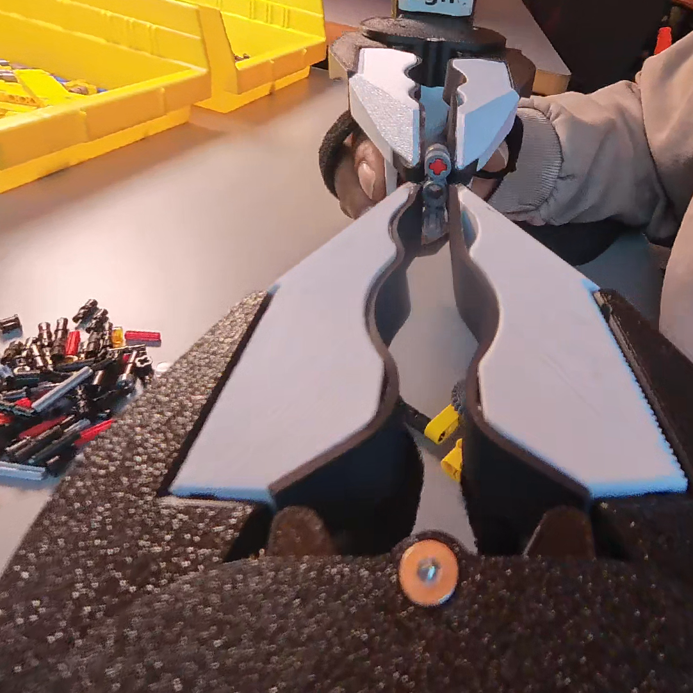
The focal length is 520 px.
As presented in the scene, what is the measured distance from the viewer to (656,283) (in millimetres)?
367

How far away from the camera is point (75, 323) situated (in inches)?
11.61

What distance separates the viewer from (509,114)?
0.539 ft

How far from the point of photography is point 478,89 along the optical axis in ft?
0.563

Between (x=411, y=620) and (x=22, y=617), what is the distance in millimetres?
39

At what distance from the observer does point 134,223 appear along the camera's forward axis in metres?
0.366

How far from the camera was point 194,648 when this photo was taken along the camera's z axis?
56mm

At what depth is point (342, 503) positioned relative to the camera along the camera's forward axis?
76 mm

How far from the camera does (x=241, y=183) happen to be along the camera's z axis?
0.418m

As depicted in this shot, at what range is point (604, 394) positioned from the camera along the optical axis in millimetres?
73

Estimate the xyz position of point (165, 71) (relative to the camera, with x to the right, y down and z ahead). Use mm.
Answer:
(-163, -258, 472)

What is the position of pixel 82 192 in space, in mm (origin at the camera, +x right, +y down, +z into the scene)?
(-179, -114, 387)

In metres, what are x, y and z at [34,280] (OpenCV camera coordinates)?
(-0.165, -0.043, 0.317)
